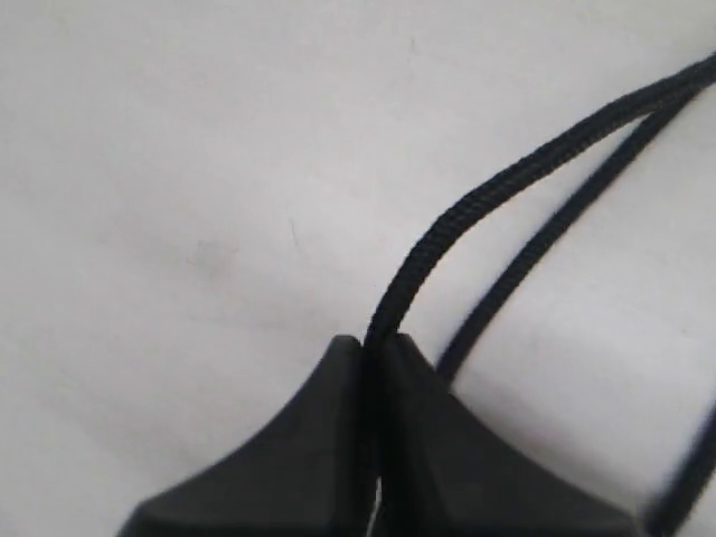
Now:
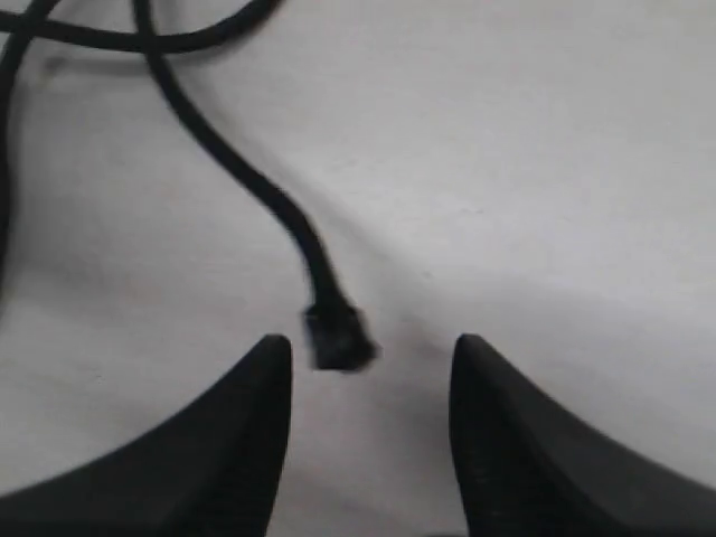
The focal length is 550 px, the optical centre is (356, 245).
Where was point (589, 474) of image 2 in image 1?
on the gripper
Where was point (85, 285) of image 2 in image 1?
out of view
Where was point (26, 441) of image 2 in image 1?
out of view
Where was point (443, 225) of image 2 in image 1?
out of view
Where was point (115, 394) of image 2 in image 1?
out of view
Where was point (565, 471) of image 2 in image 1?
on the gripper
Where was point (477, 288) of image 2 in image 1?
out of view
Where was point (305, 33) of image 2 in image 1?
out of view
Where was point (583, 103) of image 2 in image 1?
out of view
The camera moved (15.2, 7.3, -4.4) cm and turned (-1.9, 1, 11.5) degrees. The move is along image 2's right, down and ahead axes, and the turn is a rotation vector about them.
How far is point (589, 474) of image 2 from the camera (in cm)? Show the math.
In image 1: it moves with the camera, so can't triangulate
Estimated depth ≈ 6.6 cm
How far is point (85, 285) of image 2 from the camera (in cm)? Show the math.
In image 1: out of view, so can't triangulate
Estimated depth ≈ 21.8 cm
